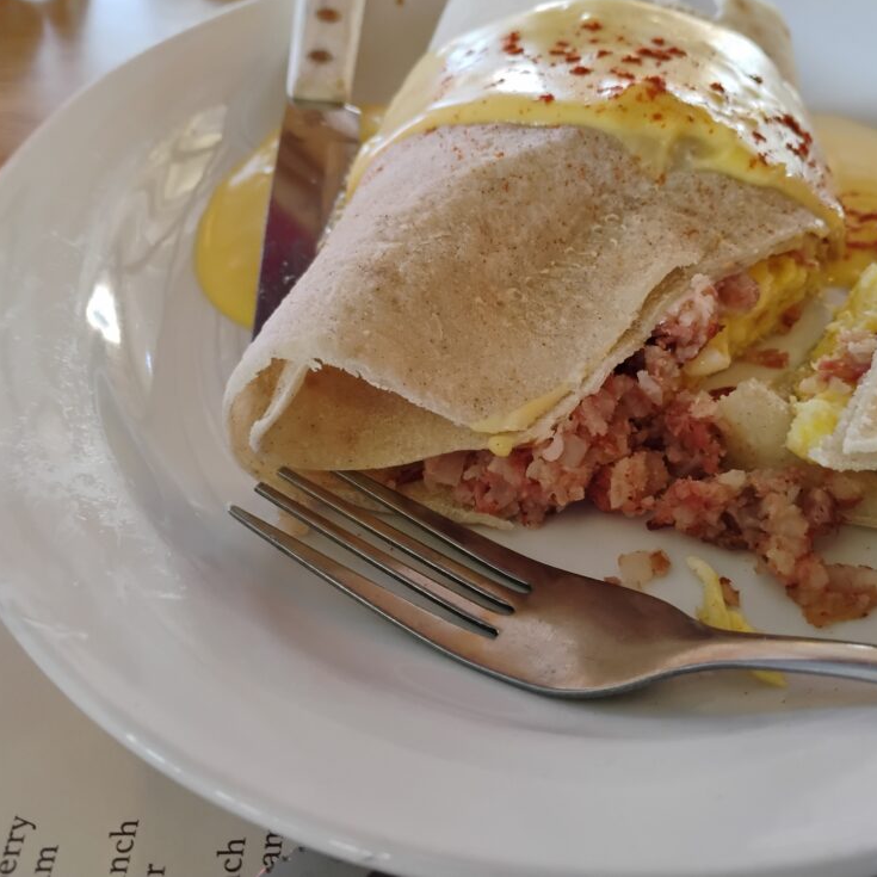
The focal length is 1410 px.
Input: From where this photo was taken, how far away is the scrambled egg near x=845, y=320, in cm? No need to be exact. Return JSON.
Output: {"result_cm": 27}
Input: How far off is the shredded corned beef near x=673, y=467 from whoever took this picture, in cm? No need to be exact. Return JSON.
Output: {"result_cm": 25}
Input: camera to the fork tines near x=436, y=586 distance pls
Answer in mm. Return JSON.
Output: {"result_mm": 222}
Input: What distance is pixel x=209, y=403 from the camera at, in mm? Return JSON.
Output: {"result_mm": 259}
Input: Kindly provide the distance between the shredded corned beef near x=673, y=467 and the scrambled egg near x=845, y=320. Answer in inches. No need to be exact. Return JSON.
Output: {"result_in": 2}
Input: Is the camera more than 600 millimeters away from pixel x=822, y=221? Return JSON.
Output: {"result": false}
